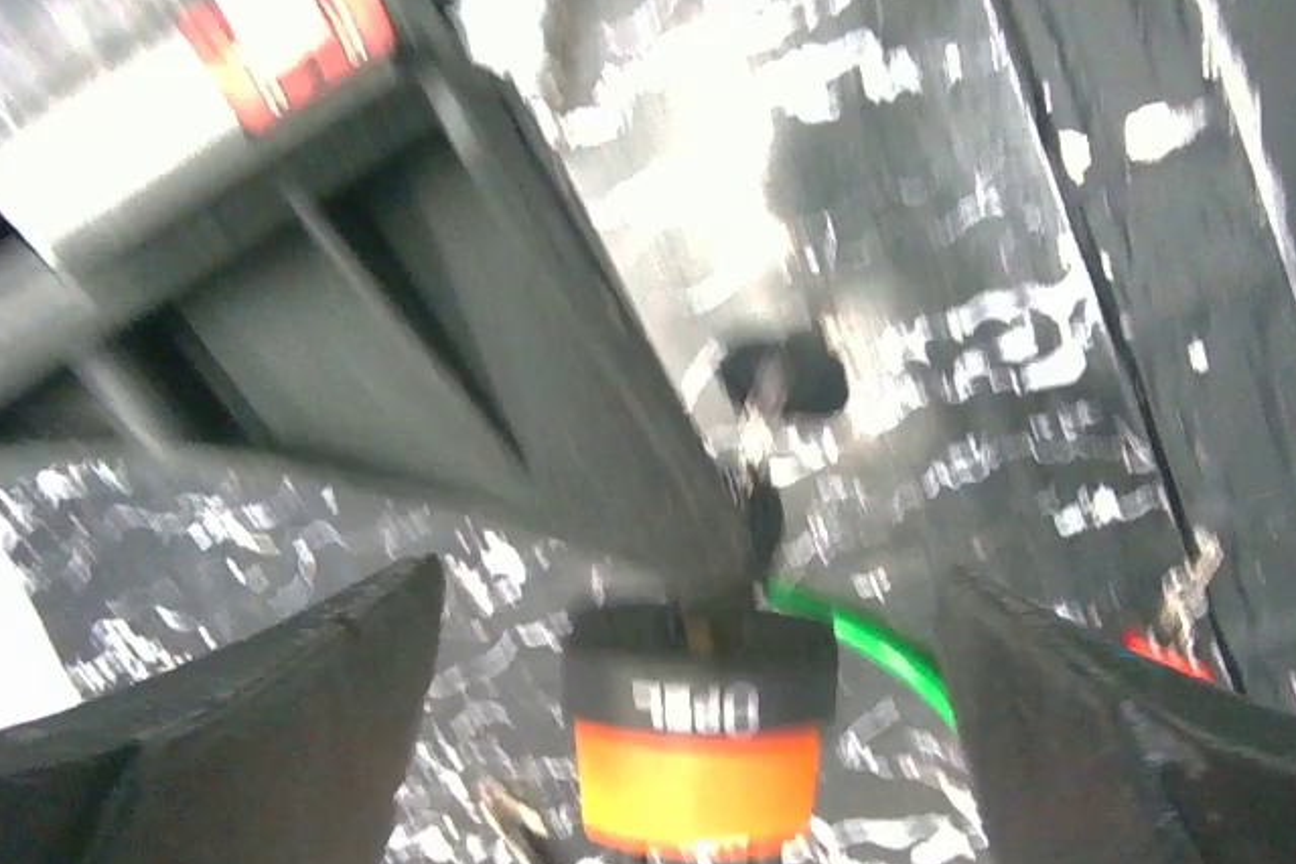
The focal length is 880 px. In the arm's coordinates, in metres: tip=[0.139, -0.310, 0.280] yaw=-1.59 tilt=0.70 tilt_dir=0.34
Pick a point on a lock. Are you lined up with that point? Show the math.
Lock: at (698, 688)
Going straight down, the gripper lands at: (684, 579)
Gap right in the picture ≈ 0.006 m
Gap up in the picture ≈ -0.013 m
Picture right, in the arm's axes = (cos(yaw), sin(yaw)) = (cos(-1.59), sin(-1.59)) = (-0.019, -1.000)
Picture up, in the arm's axes = (-sin(yaw), cos(yaw)) = (1.000, -0.019)
Move = gap right × picture right + gap up × picture up = 0.006 × (-0.019, -1.000) + (-0.013) × (1.000, -0.019) = (-0.013, -0.006) m
Goal = tip + move = (0.139, -0.310) + (-0.013, -0.006) = (0.126, -0.316) m
Length of the move = √((-0.013)² + (-0.006)²) = 0.014 m
Lined up (within 0.02 m)? 0.014 < 0.02, so yes
